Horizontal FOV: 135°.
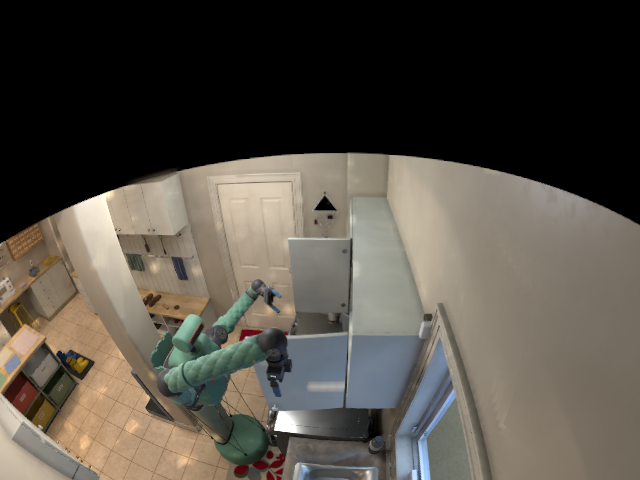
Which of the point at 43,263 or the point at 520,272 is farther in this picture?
the point at 43,263

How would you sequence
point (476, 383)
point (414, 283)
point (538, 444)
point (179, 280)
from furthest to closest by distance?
1. point (179, 280)
2. point (414, 283)
3. point (476, 383)
4. point (538, 444)

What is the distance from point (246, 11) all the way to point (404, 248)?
1.438 meters

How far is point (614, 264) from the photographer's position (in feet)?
0.596

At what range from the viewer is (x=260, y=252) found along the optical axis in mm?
3002

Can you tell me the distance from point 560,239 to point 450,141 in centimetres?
43.0

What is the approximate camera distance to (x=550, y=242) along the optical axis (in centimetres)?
31.6

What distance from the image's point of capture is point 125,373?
2.664m

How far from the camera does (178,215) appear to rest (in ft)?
8.851

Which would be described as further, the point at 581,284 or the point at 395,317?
the point at 395,317

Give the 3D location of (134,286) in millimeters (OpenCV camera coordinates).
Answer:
(-1279, 321, 1558)

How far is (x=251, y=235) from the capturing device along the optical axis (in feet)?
9.580

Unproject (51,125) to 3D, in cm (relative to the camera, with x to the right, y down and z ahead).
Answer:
(-76.1, -32.4, 45.0)

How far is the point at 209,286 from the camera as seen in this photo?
334.0 cm

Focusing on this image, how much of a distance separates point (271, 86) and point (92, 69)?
0.830 m

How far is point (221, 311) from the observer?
3.536 meters

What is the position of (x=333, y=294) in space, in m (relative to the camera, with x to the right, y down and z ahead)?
(0.090, 0.365, 1.798)

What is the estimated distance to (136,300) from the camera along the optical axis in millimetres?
1570

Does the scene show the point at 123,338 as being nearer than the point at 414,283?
No

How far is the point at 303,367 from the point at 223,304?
108.72 inches

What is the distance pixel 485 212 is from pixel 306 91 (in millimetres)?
1204

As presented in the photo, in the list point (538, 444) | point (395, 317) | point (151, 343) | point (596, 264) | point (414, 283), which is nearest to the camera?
point (596, 264)

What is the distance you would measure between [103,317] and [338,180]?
228.8cm
